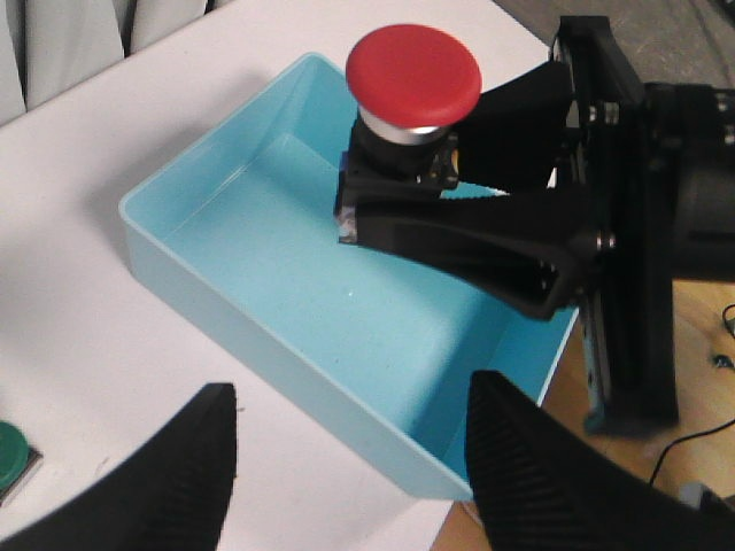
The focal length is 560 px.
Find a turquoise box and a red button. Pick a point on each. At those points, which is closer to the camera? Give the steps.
Turquoise box: pixel (369, 338), depth: about 49.4 cm
Red button: pixel (411, 74), depth: about 15.2 cm
Depths: 15.2 < 49.4
Answer: red button
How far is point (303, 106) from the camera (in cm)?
53.3
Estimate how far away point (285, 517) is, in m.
0.41
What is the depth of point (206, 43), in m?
0.57
